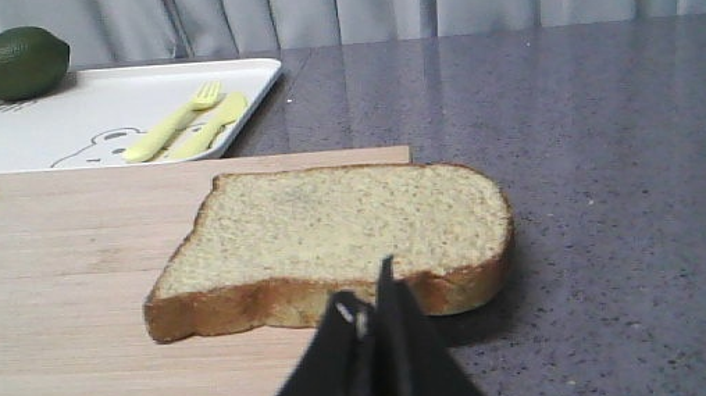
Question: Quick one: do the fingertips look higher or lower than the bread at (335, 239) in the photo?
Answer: Lower.

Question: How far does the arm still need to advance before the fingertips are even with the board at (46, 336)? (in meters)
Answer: Roughly 0.128 m.

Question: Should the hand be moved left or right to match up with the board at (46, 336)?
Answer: Left.

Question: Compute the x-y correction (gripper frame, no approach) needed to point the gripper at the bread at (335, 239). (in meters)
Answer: 0.014 m left / 0.060 m down.

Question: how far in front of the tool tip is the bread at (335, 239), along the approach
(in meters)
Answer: Roughly 0.152 m.

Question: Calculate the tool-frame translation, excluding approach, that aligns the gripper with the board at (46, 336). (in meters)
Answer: 0.126 m left / 0.091 m down.

